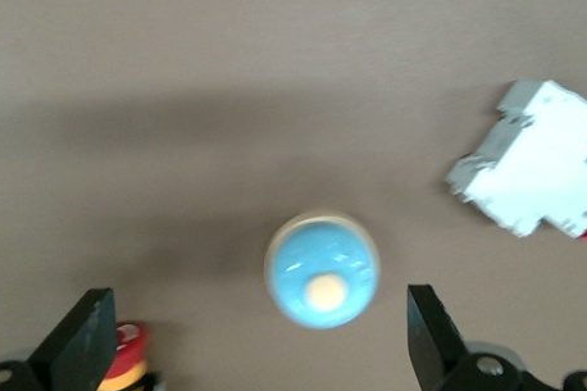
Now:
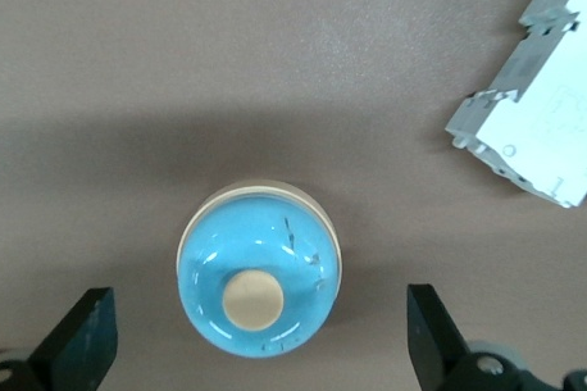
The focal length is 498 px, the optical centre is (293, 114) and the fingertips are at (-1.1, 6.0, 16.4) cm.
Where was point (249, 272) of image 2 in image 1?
[322, 275]
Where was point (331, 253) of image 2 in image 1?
[372, 263]
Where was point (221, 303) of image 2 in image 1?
[303, 294]
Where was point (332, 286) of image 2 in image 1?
[372, 285]
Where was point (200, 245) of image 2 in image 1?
[289, 254]
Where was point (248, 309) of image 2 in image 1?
[321, 298]
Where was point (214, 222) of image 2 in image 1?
[299, 240]
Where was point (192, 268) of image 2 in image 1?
[283, 270]
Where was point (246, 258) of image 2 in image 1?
[321, 266]
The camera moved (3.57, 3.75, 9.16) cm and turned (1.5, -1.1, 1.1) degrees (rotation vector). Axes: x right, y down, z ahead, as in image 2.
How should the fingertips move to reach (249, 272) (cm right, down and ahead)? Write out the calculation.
Match in image 1: (322, 275)
Lens distortion: small
Corrected for the turn = (322, 275) rotated by (-1.5, 1.1, -1.1) degrees = (335, 289)
Parallax in x = 335 - 249 = 86 px
Pixels from centre = 335 - 293 = 42 px
Depth = (focal length * move right - pixels from centre * move ahead) / parallax = (498 * 3.57 - 42 * 9.16) / 86 = (1777.86 - 384.72) / 86 = 1393.14 / 86 = 16.2 cm
Right of the camera = (x - centre x) * depth / focal length = (249 - 293) * 16.2 / 498 = -1.4 cm
Down from the camera = (y - centre y) * depth / focal length = (272 - 114) * 16.2 / 498 = 5.1 cm
Offset = (right, down, depth) - fingertips = (-1.4, 5.1, 16.2) - (-1.1, 6.0, 16.4) = (-0.3, -0.9, -0.2) cm
Between the fingers? yes
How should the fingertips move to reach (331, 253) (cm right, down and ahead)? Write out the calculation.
Match in image 1: (372, 263)
Lens distortion: small
Corrected for the turn = (372, 263) rotated by (-1.5, 1.1, -1.1) degrees = (386, 276)
Parallax in x = 386 - 331 = 55 px
Pixels from centre = 386 - 293 = 93 px
Depth = (focal length * move right - pixels from centre * move ahead) / parallax = (498 * 3.57 - 93 * 9.16) / 55 = (1777.86 - 851.88) / 55 = 925.98 / 55 = 16.8 cm
Right of the camera = (x - centre x) * depth / focal length = (331 - 293) * 16.8 / 498 = 1.3 cm
Down from the camera = (y - centre y) * depth / focal length = (253 - 114) * 16.8 / 498 = 4.7 cm
Offset = (right, down, depth) - fingertips = (1.3, 4.7, 16.8) - (-1.1, 6.0, 16.4) = (2.4, -1.3, 0.4) cm
Between the fingers? maybe
